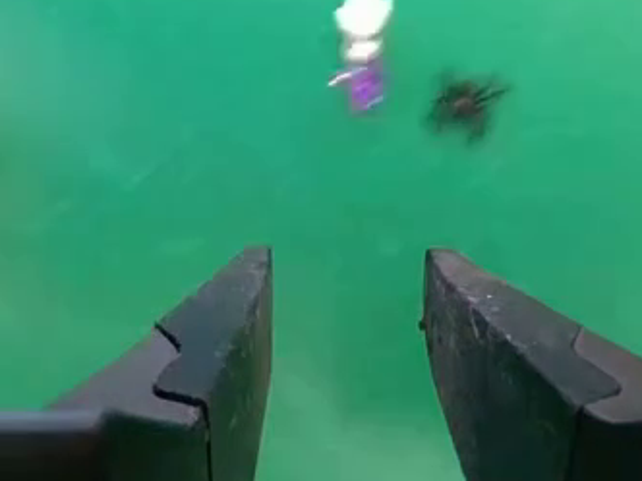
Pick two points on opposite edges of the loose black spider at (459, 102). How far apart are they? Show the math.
Actual size ≈ 2.2 cm
Endpoints: (439, 94), (489, 114)
Size in pixels = √((489 - 439)² + (114 - 94)²) = 54 px
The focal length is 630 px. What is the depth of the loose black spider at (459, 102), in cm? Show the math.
Distance from the camera = focal length · actual size / size in pixels = 630 · 2.2 / 54 = 25.7 cm
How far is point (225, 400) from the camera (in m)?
0.07
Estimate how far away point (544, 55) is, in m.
0.25
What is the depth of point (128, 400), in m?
0.06
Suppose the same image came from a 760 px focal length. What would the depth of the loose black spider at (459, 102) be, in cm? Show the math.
Distance from the camera = focal length · actual size / size in pixels = 760 · 2.2 / 54 = 31.0 cm
